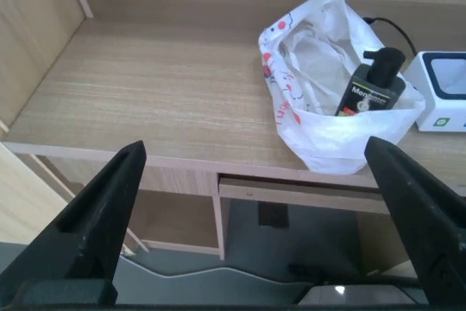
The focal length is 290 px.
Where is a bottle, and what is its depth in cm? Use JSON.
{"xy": [376, 87], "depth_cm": 34.8}
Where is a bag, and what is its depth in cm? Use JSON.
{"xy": [315, 43], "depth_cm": 52.8}
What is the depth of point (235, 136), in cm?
42.4
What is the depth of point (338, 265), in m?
1.002
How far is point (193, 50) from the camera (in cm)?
53.3
